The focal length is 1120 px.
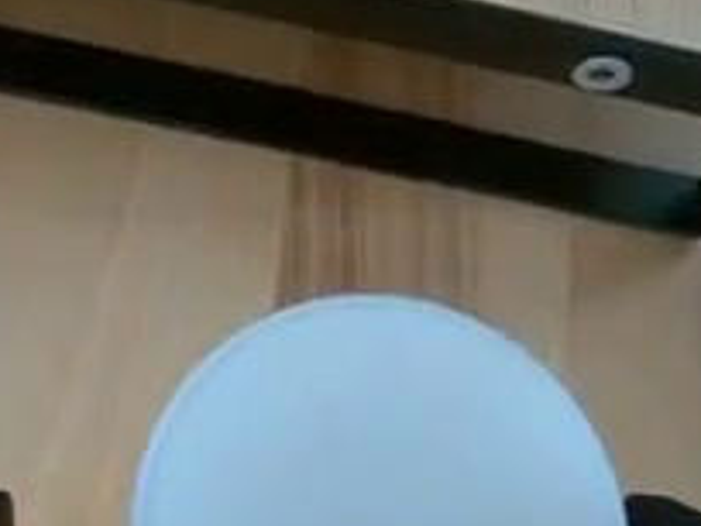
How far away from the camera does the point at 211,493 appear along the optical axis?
3.85 inches

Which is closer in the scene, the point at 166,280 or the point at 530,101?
the point at 166,280

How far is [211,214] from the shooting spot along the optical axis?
0.175 m

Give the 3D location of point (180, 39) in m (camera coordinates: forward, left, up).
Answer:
(0.183, 0.028, 0.036)

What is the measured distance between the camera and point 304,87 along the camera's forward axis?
0.607ft

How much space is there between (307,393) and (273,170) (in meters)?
0.085

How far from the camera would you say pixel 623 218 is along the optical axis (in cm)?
19.0

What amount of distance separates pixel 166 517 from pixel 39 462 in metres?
0.064

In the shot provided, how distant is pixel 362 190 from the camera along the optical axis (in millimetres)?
183

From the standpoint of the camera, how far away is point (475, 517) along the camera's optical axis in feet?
0.325

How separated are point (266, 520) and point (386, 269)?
8.5 centimetres

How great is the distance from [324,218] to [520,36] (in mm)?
45

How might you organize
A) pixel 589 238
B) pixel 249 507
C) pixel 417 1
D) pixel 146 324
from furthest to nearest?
pixel 589 238 → pixel 146 324 → pixel 417 1 → pixel 249 507

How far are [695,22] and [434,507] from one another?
8.1 centimetres

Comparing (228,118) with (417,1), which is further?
(228,118)

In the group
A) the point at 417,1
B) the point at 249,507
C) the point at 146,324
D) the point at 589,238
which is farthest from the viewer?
the point at 589,238

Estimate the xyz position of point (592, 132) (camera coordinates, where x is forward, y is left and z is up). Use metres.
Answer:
(0.195, -0.040, 0.021)

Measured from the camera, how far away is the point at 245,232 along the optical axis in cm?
17.5

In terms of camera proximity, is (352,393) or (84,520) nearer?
(352,393)

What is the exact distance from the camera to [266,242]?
175mm

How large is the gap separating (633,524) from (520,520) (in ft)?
0.039

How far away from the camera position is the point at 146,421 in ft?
0.526

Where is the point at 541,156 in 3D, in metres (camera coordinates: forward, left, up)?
(0.190, -0.030, 0.017)
